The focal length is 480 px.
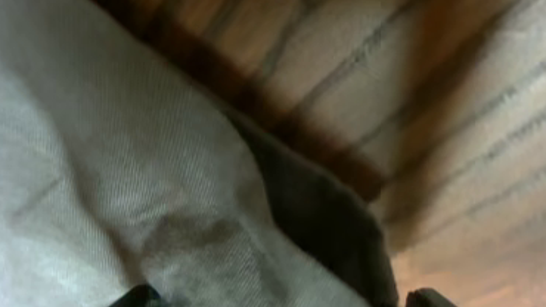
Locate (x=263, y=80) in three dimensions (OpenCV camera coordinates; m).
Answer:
(-0.001, -0.011, 0.070)

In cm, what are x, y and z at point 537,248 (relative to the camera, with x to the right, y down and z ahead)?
(5.4, 2.0, 9.8)

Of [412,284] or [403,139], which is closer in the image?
[403,139]

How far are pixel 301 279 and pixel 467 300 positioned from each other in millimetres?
51

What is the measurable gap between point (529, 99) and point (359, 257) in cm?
4.3

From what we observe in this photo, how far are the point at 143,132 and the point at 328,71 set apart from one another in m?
0.031

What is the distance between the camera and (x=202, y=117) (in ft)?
0.240

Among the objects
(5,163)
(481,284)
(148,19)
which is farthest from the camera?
(481,284)

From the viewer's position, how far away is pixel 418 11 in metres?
0.060

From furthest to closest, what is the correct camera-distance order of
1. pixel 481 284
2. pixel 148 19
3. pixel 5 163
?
1. pixel 481 284
2. pixel 5 163
3. pixel 148 19

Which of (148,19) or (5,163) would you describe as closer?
(148,19)

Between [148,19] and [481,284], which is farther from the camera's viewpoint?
[481,284]

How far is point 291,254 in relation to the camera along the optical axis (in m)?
0.089

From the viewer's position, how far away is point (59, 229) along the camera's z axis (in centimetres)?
10.1

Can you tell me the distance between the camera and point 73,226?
0.325 feet

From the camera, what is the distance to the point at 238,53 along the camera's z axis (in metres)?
0.067

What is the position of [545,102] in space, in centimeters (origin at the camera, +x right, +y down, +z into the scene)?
(4.0, -0.7, 6.9)

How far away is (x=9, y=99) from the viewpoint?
0.077m

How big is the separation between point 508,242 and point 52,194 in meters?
0.091

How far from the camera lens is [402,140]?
7.7 centimetres

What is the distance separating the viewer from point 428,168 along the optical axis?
0.269 feet

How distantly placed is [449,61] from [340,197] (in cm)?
3.3
